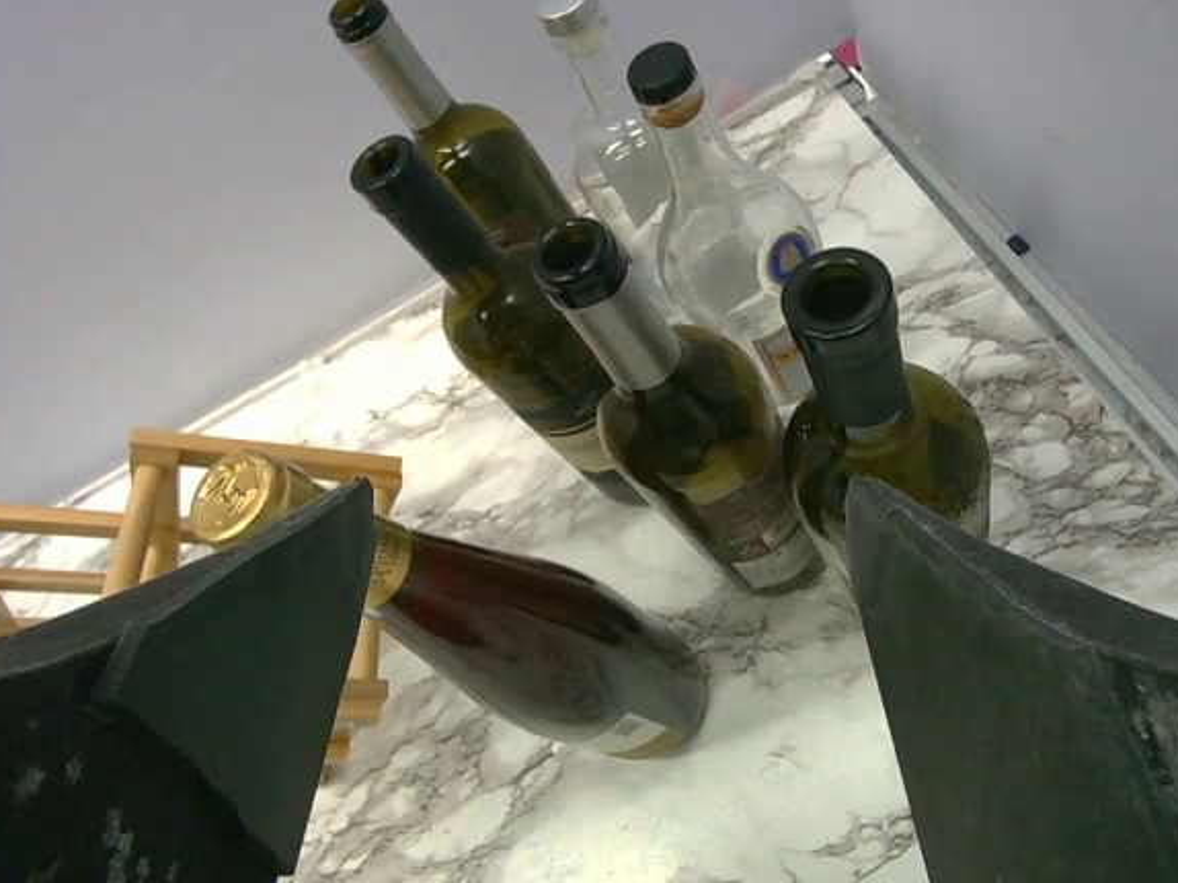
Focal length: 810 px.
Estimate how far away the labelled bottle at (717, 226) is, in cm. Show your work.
Real size ≈ 8.1 cm
Edges: (660, 271), (781, 178)
Size in the image = √((781 − 660)² + (271 − 178)²) = 153 px
Depth = focal length × real size / size in the image = 810 × 8.1 / 153 = 42.9 cm
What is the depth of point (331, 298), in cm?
70.1
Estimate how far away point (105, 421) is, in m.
0.717
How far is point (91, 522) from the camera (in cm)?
43.5
